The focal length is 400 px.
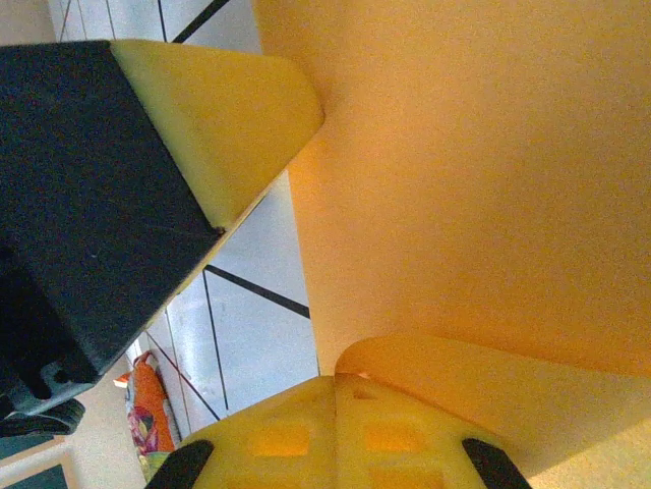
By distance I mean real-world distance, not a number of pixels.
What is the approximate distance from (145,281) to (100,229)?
0.038ft

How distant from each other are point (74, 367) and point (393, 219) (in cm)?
7.1

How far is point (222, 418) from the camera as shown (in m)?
0.236

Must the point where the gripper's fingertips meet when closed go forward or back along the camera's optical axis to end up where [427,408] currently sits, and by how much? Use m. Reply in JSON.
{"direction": "back", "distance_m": 0.020}

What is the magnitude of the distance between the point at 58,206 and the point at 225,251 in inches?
4.27

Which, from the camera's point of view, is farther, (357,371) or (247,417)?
(357,371)

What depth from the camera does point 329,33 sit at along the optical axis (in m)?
0.092

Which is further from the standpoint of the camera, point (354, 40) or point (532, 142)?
point (354, 40)

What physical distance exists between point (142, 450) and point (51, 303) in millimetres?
368

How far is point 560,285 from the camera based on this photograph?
0.062 m

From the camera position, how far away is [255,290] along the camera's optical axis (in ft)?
0.511

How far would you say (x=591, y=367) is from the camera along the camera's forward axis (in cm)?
6.1

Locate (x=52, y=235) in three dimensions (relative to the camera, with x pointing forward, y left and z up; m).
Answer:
(0.067, 0.046, 0.002)

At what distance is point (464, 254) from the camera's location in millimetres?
75

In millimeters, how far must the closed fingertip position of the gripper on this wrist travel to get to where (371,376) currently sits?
11

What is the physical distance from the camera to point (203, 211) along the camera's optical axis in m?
0.070

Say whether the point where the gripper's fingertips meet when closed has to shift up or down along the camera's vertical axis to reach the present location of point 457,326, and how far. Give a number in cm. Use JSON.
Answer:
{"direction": "up", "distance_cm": 1.9}

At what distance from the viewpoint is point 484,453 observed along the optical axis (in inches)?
2.30

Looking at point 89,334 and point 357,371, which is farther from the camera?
point 357,371

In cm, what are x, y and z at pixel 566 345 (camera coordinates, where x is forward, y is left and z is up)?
(6.3, -3.8, -1.5)

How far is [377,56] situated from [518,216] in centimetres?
4.3

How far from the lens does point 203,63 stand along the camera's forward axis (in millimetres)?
71

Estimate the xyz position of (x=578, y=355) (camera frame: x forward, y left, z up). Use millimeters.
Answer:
(62, -39, -17)

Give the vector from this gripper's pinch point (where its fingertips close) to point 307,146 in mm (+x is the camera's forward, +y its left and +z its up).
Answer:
(14, 7, 62)

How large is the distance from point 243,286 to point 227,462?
11.0cm
